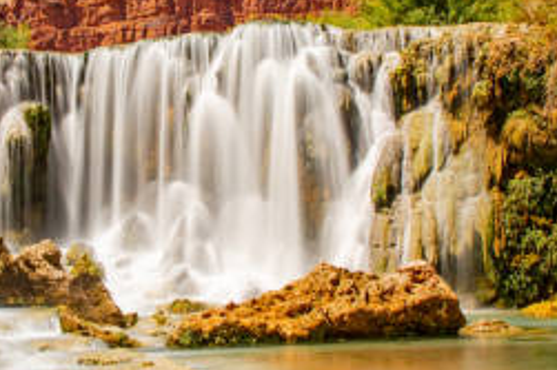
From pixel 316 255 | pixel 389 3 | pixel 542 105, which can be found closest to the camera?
pixel 542 105

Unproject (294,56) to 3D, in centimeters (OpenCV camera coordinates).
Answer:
(45, -396, 2365)

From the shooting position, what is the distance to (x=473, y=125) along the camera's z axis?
1805 centimetres

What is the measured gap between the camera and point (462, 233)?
17.4m

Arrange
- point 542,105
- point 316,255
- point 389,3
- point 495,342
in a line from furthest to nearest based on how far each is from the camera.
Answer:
1. point 389,3
2. point 316,255
3. point 542,105
4. point 495,342

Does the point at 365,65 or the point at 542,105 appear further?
the point at 365,65

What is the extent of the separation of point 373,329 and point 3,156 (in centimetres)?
1579

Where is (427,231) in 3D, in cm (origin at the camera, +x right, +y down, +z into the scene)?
(320, 97, 1777)

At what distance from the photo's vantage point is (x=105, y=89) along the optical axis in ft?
84.7

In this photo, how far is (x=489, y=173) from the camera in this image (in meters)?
17.5

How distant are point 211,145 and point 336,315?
472 inches

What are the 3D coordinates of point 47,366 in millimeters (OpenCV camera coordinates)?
(-3109, 2433, 10371)

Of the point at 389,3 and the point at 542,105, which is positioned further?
the point at 389,3

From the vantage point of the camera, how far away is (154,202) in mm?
24649

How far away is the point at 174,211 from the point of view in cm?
2387

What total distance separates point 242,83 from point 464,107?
7990mm

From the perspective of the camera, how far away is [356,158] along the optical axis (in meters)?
21.9

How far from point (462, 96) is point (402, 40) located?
20.8 ft

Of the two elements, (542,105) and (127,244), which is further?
(127,244)

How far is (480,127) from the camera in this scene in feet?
58.7

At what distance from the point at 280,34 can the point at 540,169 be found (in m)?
9.99

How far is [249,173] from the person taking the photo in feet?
76.3

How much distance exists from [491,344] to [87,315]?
7.14m
